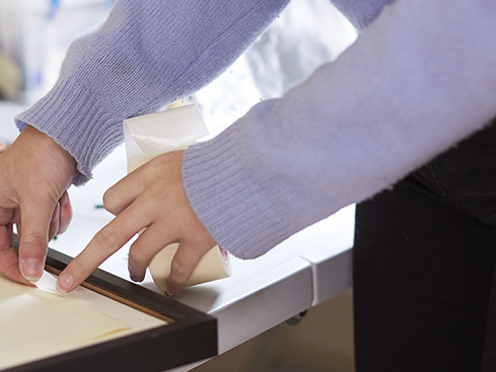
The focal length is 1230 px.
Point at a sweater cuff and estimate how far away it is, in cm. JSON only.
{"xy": [229, 199], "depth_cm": 86.2}
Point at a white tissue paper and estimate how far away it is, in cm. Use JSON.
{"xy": [159, 144], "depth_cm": 95.5}
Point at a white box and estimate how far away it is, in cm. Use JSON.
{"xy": [7, 5], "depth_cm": 167.5}
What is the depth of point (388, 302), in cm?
101.5
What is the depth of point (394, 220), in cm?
99.6
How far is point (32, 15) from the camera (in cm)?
167.0
